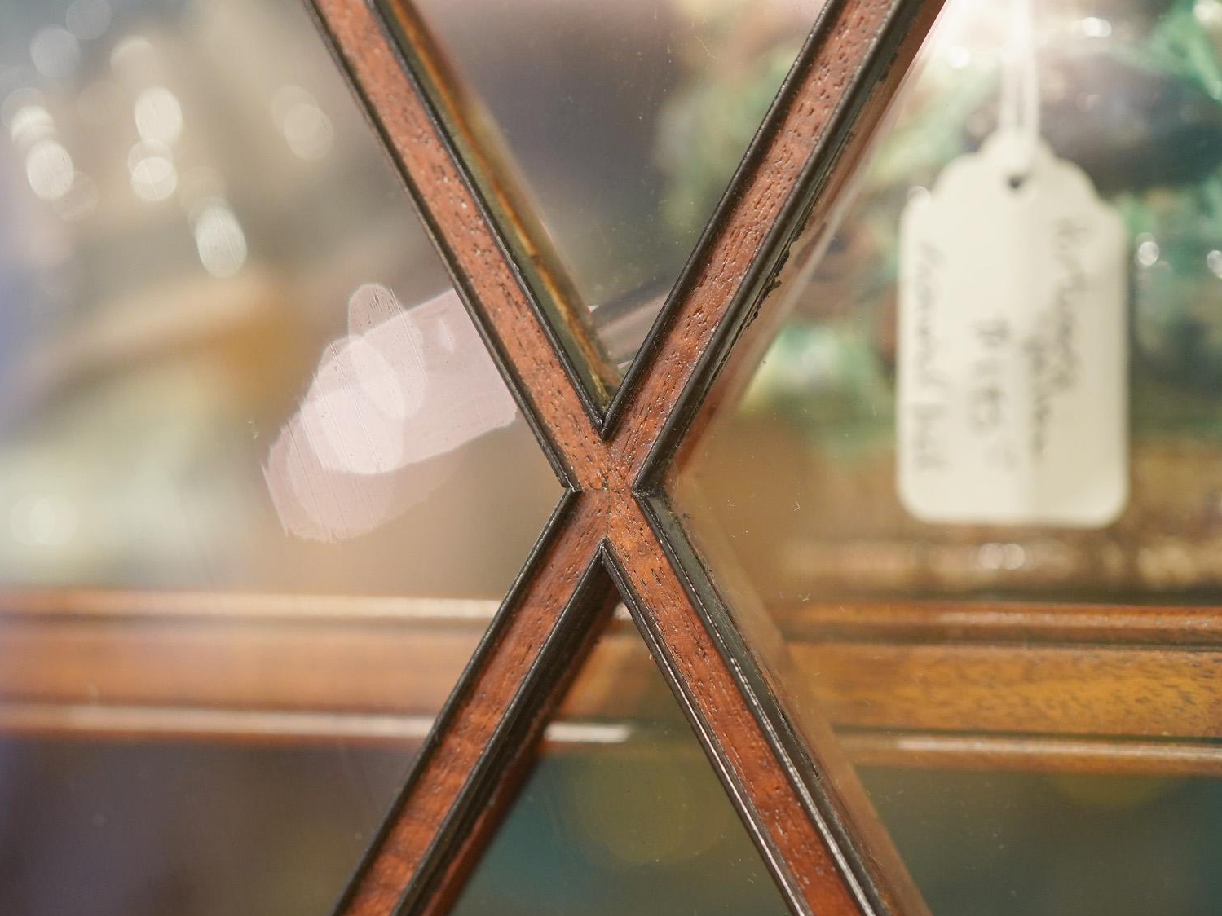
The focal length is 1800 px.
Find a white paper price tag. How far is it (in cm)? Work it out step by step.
Location: (1013, 345)
Edge pixels: (1010, 134), (1016, 521)
Apparent span = sqrt((1016 - 1010)^2 + (521 - 134)^2) = 387 px
Actual span ≈ 4.5 cm
Depth = focal length * actual span / apparent span = 1800 * 4.5 / 387 = 20.9 cm
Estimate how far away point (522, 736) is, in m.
0.175
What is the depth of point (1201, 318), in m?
0.218
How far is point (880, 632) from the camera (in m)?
0.184
